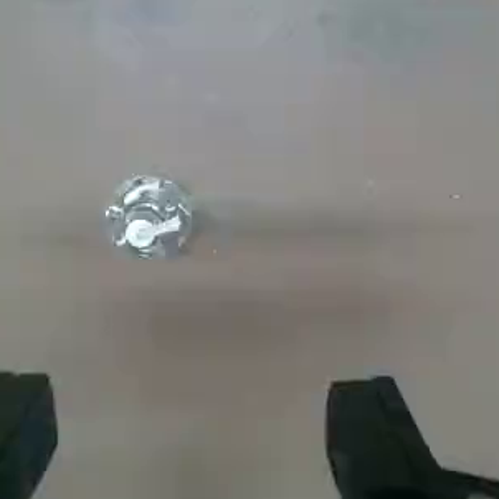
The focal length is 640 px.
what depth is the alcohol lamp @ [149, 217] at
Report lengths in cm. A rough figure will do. around 60 centimeters
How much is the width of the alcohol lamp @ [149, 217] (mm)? around 81 millimeters
